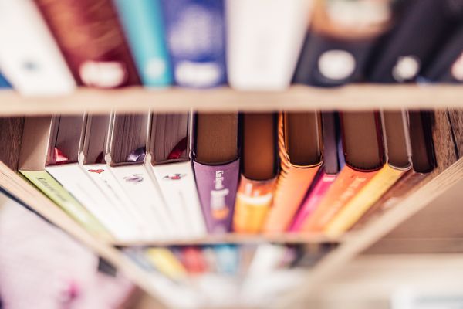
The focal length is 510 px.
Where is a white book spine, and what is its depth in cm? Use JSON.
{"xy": [92, 199], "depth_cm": 56.9}
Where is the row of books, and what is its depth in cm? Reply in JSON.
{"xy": [228, 169], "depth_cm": 50.7}
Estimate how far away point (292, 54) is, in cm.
37.3
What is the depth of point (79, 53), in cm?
37.2
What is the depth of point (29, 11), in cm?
35.0
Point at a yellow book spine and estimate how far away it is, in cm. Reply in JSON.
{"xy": [363, 201], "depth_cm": 57.9}
